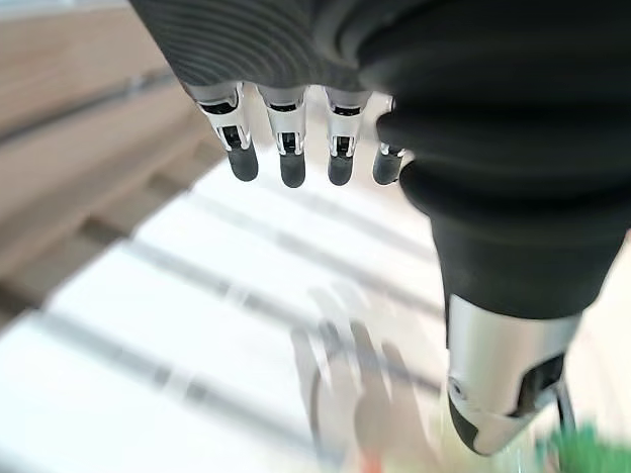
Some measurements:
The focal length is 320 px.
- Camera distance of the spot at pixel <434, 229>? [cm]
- 6.6 cm.
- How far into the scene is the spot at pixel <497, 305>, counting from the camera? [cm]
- 6.3 cm.
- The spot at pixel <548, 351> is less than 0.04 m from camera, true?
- No.
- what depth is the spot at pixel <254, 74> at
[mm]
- 72 mm.
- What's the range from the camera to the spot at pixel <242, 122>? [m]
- 0.126 m.
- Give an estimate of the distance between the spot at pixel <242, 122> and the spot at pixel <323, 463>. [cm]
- 17.8 cm.
